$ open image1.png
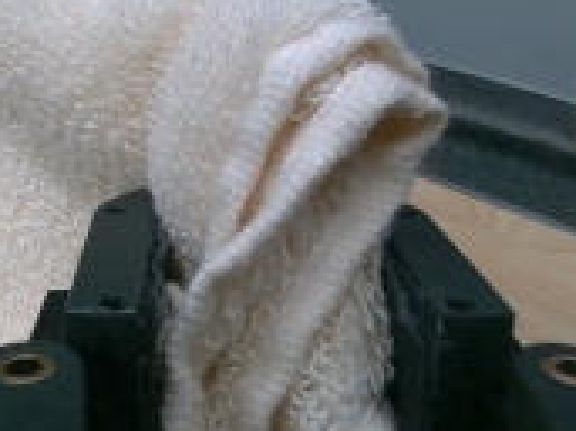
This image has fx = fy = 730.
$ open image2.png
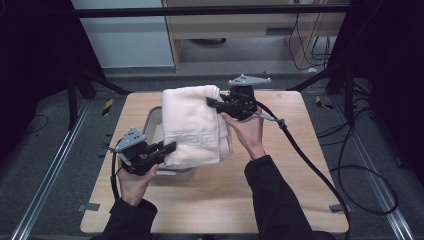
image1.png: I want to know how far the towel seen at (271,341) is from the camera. 84 mm.
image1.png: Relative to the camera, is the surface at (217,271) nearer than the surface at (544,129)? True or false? True.
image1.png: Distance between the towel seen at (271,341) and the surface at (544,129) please 1551 mm.
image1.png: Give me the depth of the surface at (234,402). 84 mm.
